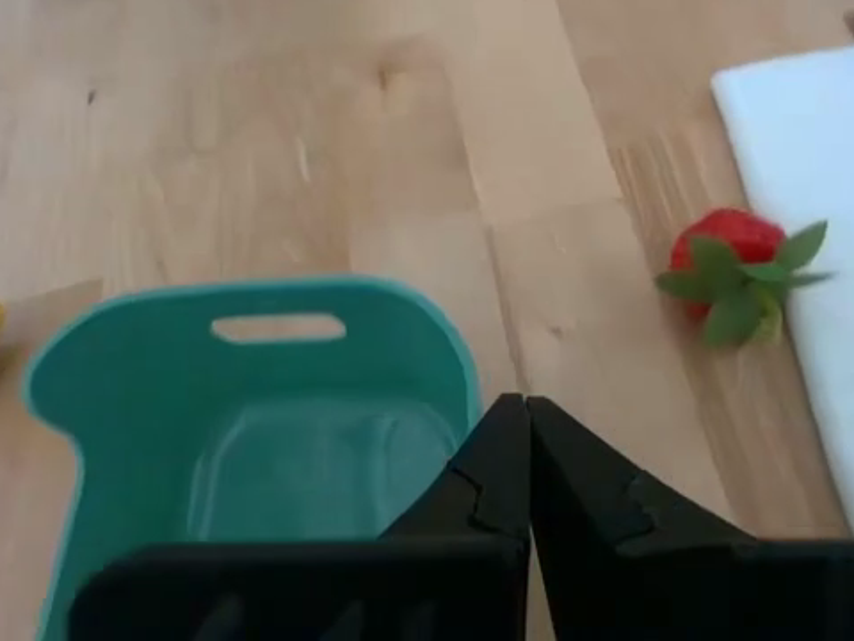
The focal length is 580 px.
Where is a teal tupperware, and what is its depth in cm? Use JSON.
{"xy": [269, 438], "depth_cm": 16.6}
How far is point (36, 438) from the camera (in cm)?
18.5
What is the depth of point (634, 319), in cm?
16.8
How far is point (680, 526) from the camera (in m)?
0.061
